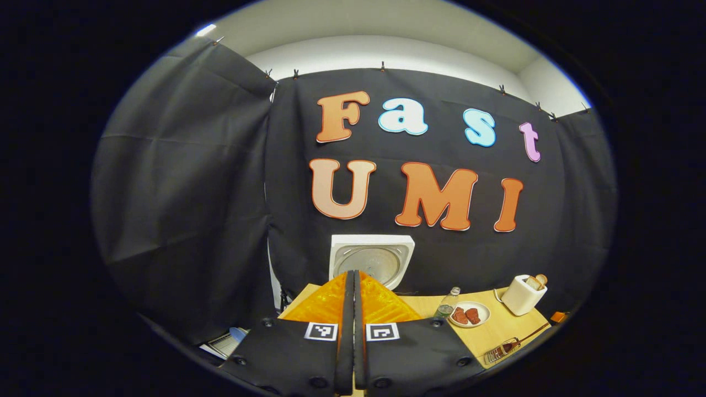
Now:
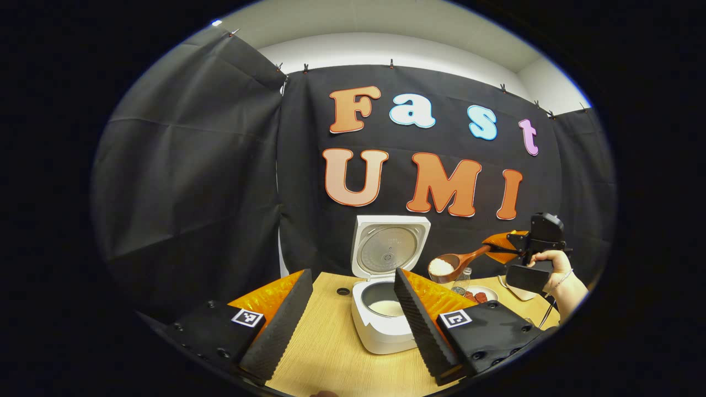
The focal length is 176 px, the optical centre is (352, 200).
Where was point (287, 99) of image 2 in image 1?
[276, 107]
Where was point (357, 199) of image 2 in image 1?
[344, 211]
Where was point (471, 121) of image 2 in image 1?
[467, 126]
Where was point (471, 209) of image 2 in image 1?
[465, 222]
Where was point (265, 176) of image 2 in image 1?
[252, 186]
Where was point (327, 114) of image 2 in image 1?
[315, 122]
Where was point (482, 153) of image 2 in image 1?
[479, 161]
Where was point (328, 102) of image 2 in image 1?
[316, 109]
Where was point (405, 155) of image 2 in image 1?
[394, 165]
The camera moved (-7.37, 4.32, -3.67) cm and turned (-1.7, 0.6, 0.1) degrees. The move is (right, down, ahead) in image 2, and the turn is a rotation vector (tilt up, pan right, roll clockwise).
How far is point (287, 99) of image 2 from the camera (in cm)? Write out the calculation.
Same point in image 1: (276, 107)
Lens distortion: too large to triangulate
Depth ~ 89.7 cm
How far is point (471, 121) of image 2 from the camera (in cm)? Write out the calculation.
Same point in image 1: (467, 126)
Lens distortion: too large to triangulate
Depth ~ 69.0 cm
